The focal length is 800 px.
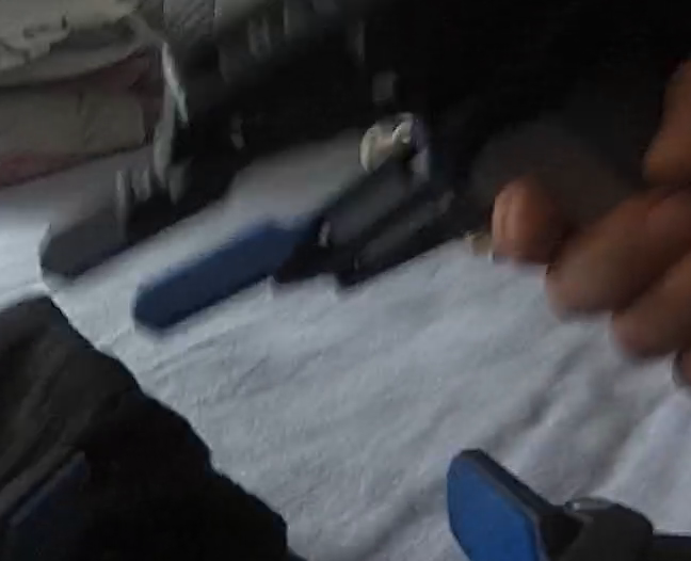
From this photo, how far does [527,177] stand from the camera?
0.19 metres

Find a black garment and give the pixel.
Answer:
[82, 451]

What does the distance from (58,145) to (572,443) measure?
0.94m

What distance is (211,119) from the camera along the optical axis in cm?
16.8

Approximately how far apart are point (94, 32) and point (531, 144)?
3.362 feet

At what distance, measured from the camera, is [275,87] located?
167mm

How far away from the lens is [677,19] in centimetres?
17.8

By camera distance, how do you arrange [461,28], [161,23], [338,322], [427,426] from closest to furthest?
[461,28], [427,426], [338,322], [161,23]

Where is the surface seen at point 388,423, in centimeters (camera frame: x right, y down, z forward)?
(2.1, 6.8, 37.3)

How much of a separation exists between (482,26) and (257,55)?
51 millimetres

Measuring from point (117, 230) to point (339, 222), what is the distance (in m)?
0.07

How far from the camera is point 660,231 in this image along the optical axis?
6.72 inches

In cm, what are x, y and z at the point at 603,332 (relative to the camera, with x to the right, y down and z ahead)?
(14.8, 3.0, 44.2)

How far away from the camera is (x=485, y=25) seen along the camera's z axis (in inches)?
6.72

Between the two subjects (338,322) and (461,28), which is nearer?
(461,28)

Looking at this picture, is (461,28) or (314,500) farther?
(314,500)

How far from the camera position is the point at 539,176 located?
0.617 feet

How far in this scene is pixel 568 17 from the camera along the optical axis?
17.3 cm
